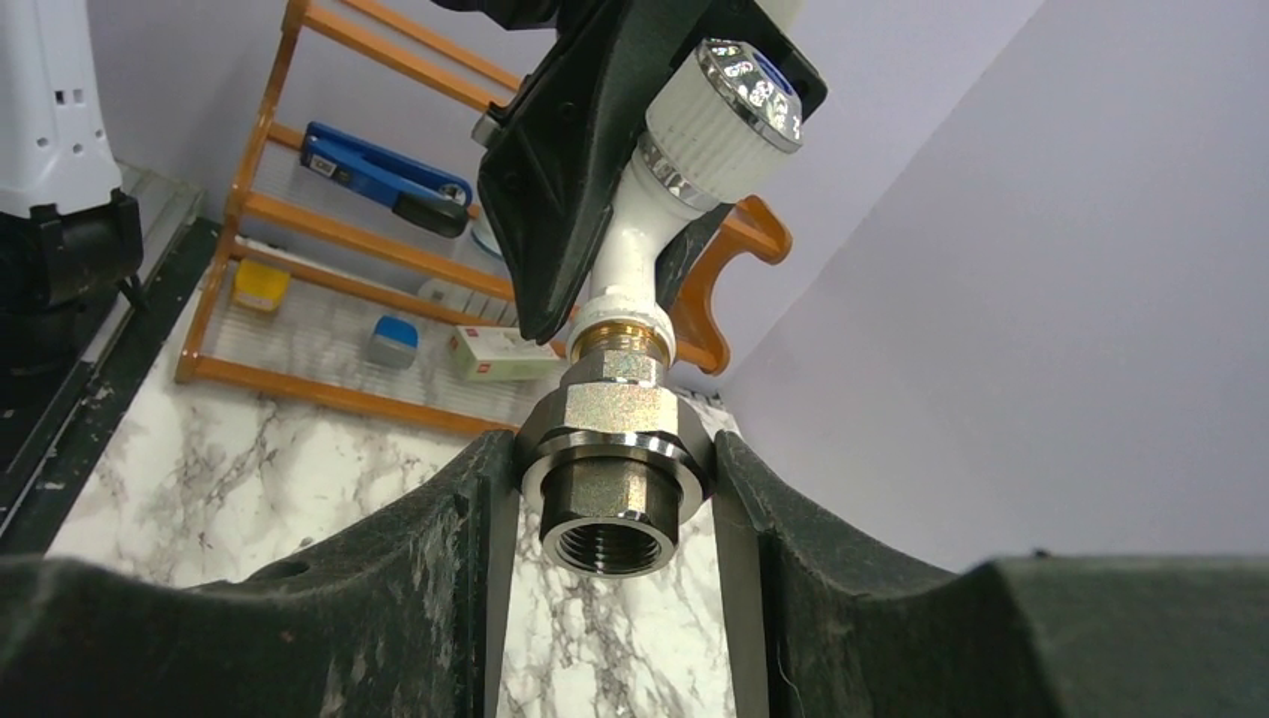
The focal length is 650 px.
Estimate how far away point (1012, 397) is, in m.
0.665
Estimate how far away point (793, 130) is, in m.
0.167
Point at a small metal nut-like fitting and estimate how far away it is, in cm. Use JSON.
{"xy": [614, 445], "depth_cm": 12.2}
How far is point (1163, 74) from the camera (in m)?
0.630
